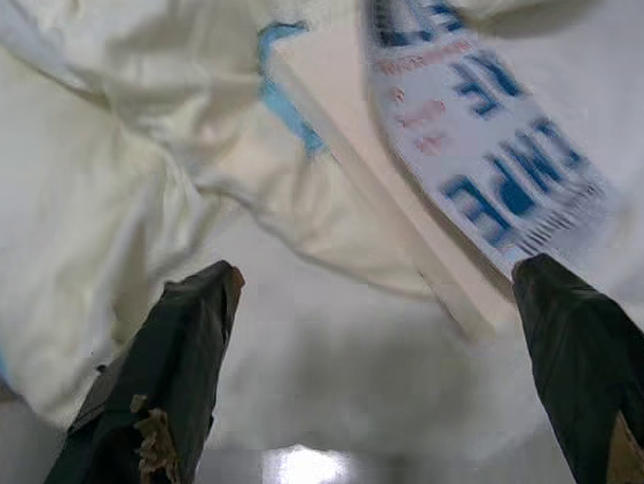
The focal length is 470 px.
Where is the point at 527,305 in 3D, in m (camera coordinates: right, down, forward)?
(0.045, 0.014, 0.102)

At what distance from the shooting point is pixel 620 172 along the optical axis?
0.289m

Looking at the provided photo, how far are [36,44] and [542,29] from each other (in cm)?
31.7

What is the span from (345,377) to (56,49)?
231 mm

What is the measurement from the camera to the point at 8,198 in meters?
0.226

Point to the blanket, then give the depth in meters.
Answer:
[102,182], 0.235 meters

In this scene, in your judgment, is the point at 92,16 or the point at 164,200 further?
the point at 164,200

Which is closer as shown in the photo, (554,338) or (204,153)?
(554,338)

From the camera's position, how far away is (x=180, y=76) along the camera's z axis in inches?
8.47

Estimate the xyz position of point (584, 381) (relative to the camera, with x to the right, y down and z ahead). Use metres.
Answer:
(0.044, 0.023, 0.077)

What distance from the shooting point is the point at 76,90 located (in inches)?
9.47

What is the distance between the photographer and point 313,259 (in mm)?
262

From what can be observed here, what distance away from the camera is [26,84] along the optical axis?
239mm

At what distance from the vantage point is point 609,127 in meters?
0.300

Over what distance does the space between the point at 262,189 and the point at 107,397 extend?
18.4cm

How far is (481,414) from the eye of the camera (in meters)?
0.299

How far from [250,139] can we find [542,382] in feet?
0.613

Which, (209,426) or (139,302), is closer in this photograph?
(209,426)
